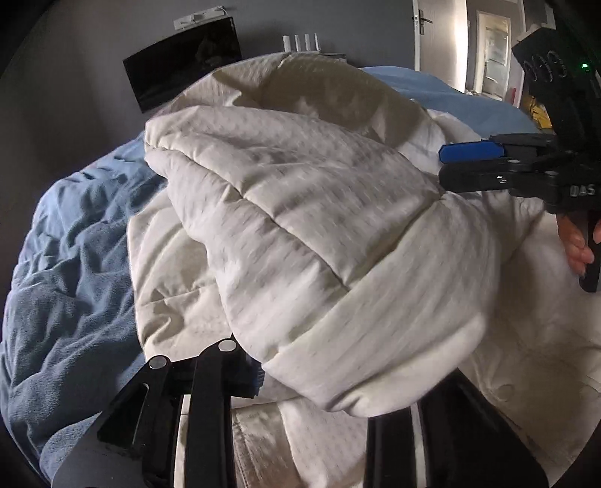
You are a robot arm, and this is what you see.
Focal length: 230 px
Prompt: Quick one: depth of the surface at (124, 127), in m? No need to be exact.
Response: ~1.09 m

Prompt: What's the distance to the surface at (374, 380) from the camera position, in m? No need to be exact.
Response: ~0.06 m

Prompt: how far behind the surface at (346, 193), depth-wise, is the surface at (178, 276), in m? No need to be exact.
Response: ~0.08 m

